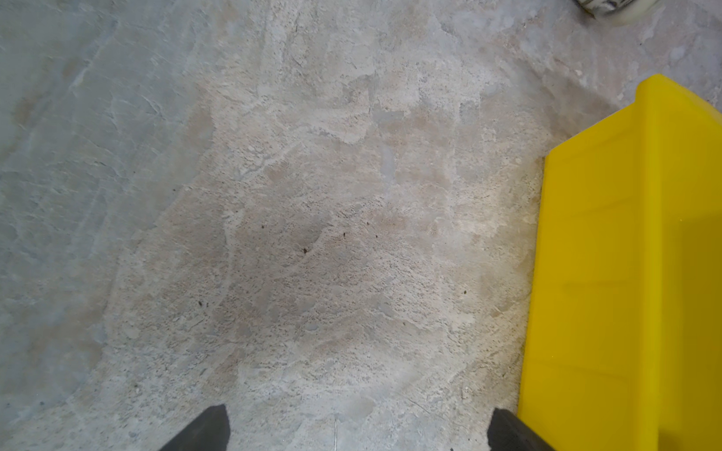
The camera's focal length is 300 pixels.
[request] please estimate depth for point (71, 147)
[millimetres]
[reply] 142 millimetres
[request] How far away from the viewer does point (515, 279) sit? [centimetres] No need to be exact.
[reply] 20 centimetres
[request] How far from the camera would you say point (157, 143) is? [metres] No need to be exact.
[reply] 0.15 metres
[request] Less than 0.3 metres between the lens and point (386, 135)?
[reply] yes
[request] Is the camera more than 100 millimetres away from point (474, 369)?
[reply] yes
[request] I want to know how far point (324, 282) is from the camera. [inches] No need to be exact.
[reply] 6 inches
